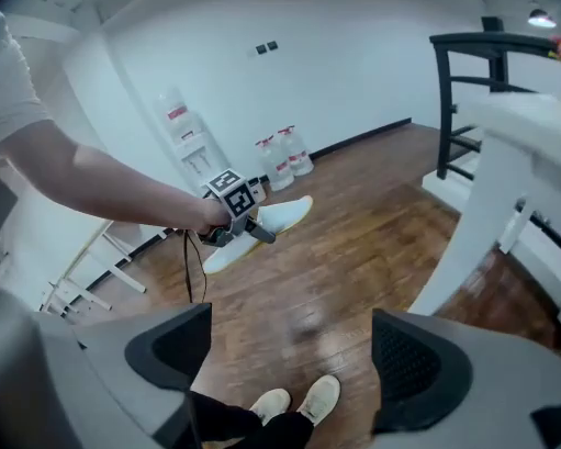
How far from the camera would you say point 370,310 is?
680 mm

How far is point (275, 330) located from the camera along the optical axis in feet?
2.624

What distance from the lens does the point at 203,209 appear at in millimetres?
300

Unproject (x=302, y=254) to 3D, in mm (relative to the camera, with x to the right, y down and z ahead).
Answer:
(147, 201, 1095)

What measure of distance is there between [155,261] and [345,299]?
230.2 centimetres

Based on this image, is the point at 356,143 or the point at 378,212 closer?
the point at 378,212

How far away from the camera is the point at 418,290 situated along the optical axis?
24.67 inches

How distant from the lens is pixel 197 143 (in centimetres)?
149.3

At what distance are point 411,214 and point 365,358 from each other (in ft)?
3.046

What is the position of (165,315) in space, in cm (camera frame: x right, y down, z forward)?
(-5.6, 4.3, 6.4)

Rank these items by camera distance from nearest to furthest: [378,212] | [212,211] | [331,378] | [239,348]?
[212,211] < [331,378] < [239,348] < [378,212]

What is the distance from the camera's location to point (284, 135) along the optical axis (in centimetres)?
177.4

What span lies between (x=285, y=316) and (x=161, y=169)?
2112 mm

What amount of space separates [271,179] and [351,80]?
1679 millimetres

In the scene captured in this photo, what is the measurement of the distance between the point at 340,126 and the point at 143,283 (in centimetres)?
324.7

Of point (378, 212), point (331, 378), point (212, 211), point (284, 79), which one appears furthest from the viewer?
point (284, 79)

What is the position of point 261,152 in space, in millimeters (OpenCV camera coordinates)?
(-211, -801, 1748)

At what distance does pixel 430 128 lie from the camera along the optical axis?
166.0 cm

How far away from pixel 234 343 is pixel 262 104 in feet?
7.470

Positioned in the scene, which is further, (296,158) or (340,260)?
(296,158)

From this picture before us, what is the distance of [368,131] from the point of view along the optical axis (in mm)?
1991

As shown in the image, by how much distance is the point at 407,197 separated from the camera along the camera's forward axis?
1.050 m

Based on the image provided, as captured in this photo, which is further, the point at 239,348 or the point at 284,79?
the point at 284,79
